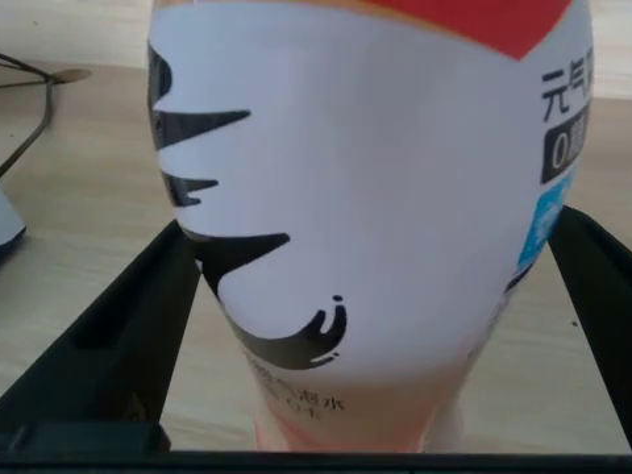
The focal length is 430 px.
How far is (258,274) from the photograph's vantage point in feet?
0.20

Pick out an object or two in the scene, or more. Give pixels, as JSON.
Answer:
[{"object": "bottle", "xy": [365, 224]}]

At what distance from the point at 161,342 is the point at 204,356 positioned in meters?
0.13

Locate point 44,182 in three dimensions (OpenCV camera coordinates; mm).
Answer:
(-204, -41, 344)

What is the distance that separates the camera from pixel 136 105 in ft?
1.44

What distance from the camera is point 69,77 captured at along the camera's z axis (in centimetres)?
51.1

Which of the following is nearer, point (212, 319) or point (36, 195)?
point (212, 319)

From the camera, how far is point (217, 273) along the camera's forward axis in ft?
0.22

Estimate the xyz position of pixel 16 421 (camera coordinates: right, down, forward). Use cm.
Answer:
(-4.3, 2.7, 6.6)

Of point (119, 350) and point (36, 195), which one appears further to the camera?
point (36, 195)

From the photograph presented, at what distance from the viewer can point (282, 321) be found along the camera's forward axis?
65 mm

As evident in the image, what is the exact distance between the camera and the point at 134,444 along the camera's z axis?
0.207 feet

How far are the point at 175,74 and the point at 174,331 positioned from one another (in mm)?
61

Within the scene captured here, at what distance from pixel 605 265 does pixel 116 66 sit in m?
0.56

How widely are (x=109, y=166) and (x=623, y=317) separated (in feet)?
1.18

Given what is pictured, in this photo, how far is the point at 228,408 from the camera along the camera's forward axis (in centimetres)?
19.4

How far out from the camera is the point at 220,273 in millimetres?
67

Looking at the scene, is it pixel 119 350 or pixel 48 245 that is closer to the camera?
pixel 119 350
